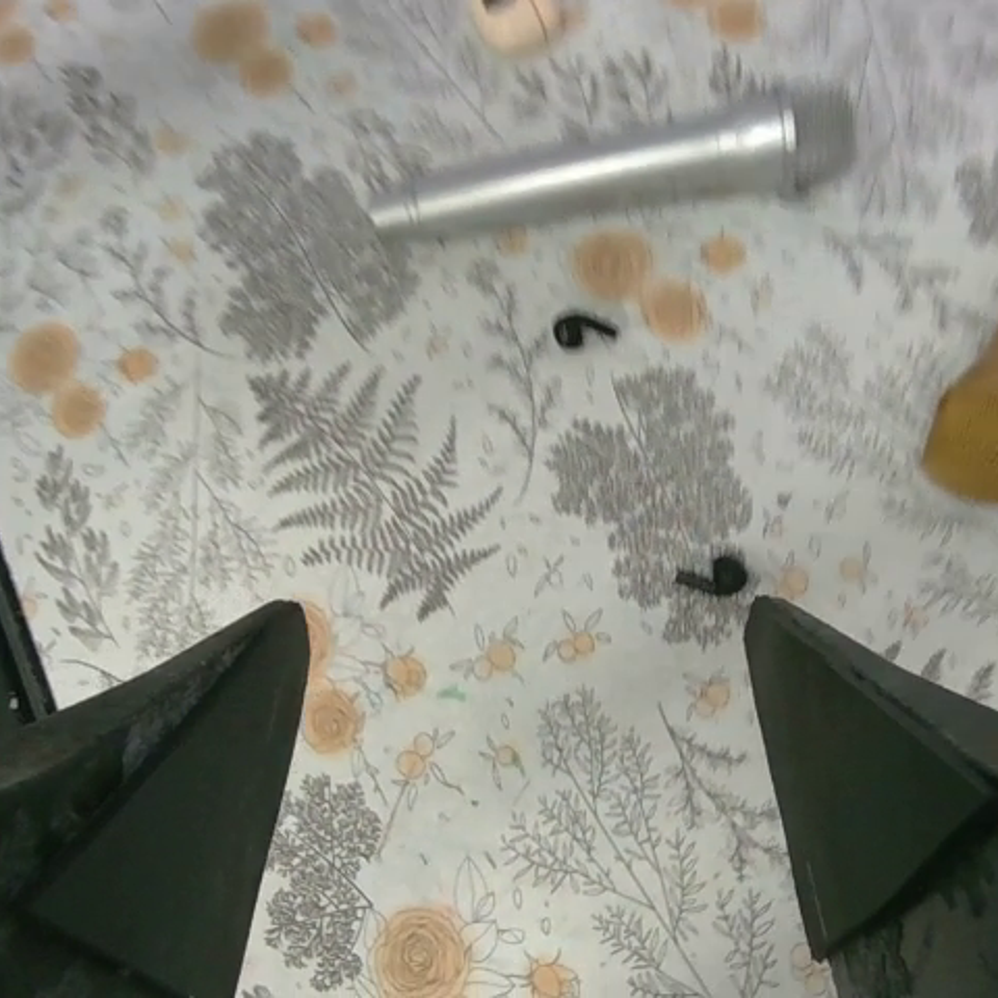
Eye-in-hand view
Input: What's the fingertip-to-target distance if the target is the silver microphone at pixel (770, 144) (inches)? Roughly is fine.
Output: Roughly 13 inches.
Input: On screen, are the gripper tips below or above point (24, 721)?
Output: Above.
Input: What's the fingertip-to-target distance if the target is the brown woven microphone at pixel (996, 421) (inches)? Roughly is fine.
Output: Roughly 11 inches.
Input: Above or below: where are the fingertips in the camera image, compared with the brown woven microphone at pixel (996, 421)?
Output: Below.
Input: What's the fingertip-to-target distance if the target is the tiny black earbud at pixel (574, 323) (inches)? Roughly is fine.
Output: Roughly 12 inches.
